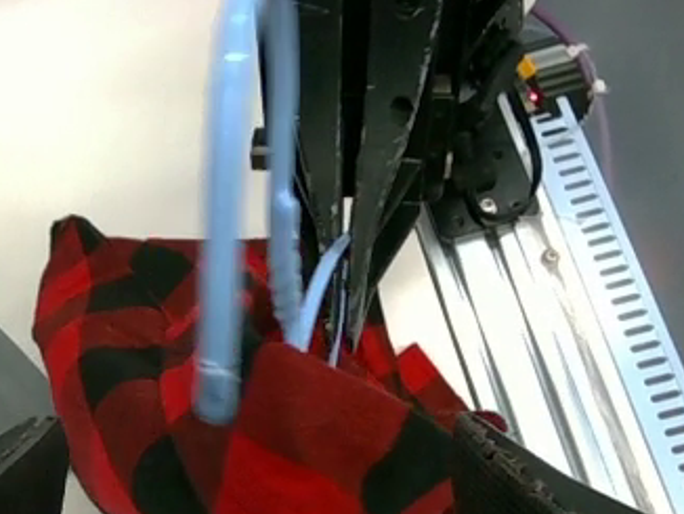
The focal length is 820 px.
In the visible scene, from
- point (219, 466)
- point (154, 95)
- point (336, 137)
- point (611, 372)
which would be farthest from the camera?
point (154, 95)

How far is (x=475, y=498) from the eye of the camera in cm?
13.3

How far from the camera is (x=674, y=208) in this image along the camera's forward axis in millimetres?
576

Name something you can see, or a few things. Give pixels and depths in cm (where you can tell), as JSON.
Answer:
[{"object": "plaid shirt", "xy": [296, 458], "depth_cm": 15.4}, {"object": "wire hanger", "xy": [233, 187]}]

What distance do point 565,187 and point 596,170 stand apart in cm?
2.5

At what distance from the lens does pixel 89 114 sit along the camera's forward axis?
0.619m

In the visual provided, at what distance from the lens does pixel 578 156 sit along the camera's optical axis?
23.37 inches

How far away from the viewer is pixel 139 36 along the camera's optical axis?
646 millimetres

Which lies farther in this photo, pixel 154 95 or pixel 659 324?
pixel 154 95

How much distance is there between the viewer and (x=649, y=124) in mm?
601

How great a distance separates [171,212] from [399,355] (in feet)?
0.632

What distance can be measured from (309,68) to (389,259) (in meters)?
0.078

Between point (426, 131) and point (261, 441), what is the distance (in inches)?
6.99

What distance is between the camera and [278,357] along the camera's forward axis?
6.05 inches

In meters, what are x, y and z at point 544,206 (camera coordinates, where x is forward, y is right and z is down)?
(0.579, 0.135, -0.033)

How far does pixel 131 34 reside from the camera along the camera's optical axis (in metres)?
0.647

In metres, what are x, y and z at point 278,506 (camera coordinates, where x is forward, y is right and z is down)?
(0.154, -0.012, 0.048)

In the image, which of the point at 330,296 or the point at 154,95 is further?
the point at 154,95
